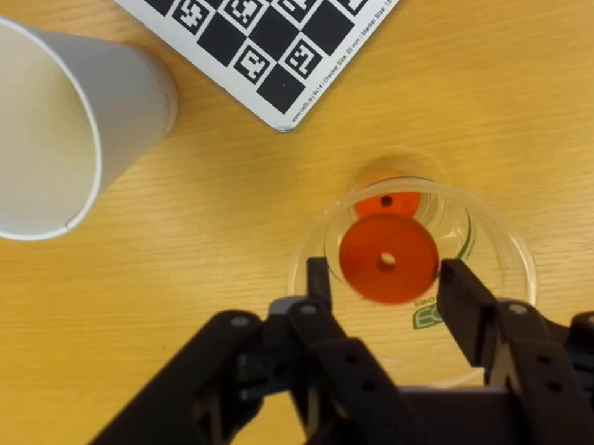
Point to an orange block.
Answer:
[394, 285]

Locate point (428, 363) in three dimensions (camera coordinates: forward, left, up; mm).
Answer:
(319, -93, -100)

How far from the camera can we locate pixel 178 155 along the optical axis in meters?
0.29

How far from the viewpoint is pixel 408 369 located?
324mm

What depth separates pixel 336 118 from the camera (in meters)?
0.26

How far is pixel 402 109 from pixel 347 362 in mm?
189

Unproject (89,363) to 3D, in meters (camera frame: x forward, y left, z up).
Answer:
(0.374, 0.170, -0.116)

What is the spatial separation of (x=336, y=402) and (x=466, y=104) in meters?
0.21

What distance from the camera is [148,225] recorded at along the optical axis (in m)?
0.31

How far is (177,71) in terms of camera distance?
0.26m

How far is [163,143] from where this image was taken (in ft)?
0.93

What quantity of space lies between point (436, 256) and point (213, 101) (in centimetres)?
16.4

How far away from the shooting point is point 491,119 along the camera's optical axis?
9.75 inches

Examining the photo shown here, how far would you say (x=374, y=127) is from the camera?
259 millimetres

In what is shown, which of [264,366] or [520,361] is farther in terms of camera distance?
[264,366]

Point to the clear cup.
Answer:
(527, 272)

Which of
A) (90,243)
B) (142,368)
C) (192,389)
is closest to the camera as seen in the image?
(192,389)

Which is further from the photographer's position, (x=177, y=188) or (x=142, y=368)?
(x=142, y=368)

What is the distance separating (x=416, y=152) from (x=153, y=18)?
0.16 metres
